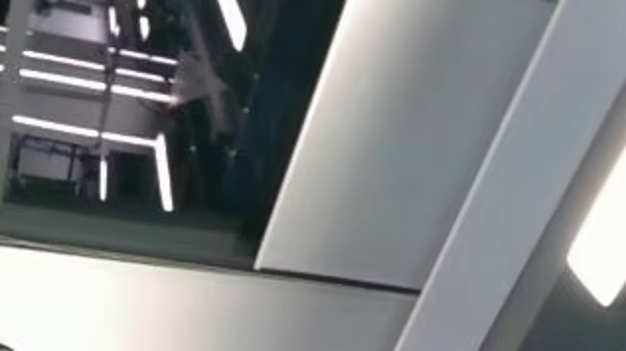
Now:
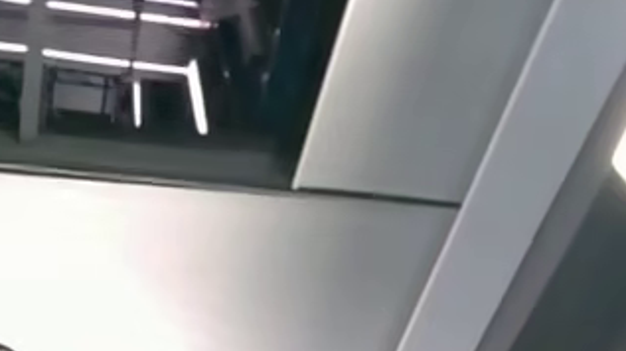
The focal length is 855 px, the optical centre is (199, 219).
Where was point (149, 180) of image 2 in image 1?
[111, 255]
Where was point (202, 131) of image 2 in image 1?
[167, 207]
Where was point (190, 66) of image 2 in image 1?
[158, 139]
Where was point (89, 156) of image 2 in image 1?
[52, 228]
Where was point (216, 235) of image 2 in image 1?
[176, 313]
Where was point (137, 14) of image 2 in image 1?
[108, 86]
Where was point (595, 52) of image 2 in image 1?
[552, 149]
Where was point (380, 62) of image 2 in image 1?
[344, 148]
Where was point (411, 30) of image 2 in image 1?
[376, 119]
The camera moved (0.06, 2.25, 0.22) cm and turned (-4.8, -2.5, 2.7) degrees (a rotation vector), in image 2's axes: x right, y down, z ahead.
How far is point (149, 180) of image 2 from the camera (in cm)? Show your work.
Match in image 1: (111, 255)
Lens distortion: small
With the camera's turn undone = (111, 255) rotated by (4.8, 2.5, -2.7) degrees = (149, 187)
Disparity in y = 187 - 180 = 7 px, too small to triangulate
Estimated depth ~ 334.9 cm
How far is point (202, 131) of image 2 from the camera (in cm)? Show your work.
Match in image 1: (167, 207)
Lens distortion: small
With the camera's turn undone = (167, 207) rotated by (4.8, 2.5, -2.7) degrees = (202, 136)
Disparity in y = 136 - 131 = 5 px, too small to triangulate
Estimated depth ~ 359.2 cm
